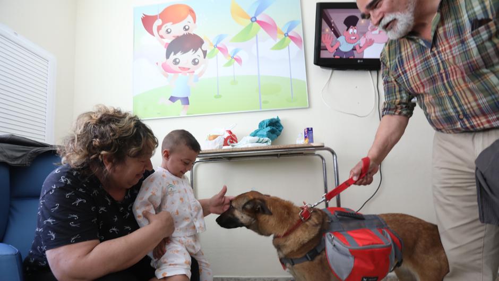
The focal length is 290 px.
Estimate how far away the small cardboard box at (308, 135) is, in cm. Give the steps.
Opposite edges: (308, 127), (309, 144)
True size ≈ 13.4 cm
Size in the image = √((309 − 308)² + (144 − 127)²) = 17 px
Depth = focal length × true size ÷ size in the image = 290 × 13.4 ÷ 17 = 228.6 cm
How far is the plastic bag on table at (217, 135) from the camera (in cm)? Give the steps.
Opposite edges: (201, 147), (237, 136)
True size ≈ 31.4 cm
Size in the image = √((237 − 201)² + (147 − 136)²) = 38 px
Depth = focal length × true size ÷ size in the image = 290 × 31.4 ÷ 38 = 239.6 cm
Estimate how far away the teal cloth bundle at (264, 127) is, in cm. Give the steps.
Opposite edges: (249, 134), (280, 134)
True size ≈ 26.9 cm
Size in the image = 280 − 249 = 31 px
Depth = focal length × true size ÷ size in the image = 290 × 26.9 ÷ 31 = 251.6 cm
